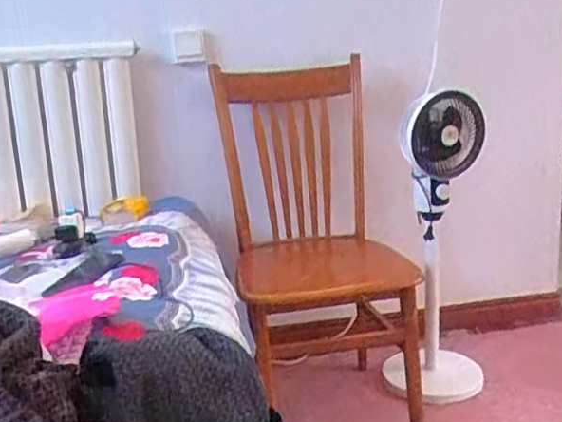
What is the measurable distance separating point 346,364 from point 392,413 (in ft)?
0.756

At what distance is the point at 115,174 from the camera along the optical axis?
2.426m

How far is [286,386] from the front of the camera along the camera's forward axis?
1734 mm

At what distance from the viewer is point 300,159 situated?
212.0 centimetres

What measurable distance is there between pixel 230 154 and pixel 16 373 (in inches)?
62.29

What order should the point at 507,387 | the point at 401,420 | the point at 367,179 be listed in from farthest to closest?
the point at 367,179 → the point at 507,387 → the point at 401,420

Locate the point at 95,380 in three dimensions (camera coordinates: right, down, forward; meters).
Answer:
(-0.168, 0.153, 0.593)

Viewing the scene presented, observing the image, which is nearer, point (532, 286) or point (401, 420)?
point (401, 420)

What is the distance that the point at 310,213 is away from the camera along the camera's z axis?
6.893 feet

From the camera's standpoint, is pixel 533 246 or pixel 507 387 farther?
pixel 533 246

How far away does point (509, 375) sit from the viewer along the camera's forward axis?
6.197 feet

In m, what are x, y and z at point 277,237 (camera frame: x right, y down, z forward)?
(-0.011, 0.087, 2.199)

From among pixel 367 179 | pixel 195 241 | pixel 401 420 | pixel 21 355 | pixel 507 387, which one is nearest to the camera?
pixel 21 355

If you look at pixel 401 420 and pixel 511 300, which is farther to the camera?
pixel 511 300

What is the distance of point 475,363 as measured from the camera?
189.4cm

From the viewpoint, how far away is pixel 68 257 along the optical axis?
1.377 m

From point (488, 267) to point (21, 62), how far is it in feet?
4.711

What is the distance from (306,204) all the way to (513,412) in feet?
2.815

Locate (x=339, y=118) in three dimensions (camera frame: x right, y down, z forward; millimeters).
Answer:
(177, -281, 1994)

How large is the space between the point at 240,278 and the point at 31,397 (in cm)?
101.6

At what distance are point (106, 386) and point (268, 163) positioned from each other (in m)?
1.615

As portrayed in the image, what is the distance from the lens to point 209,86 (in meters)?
2.280

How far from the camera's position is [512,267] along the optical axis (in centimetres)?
210.1
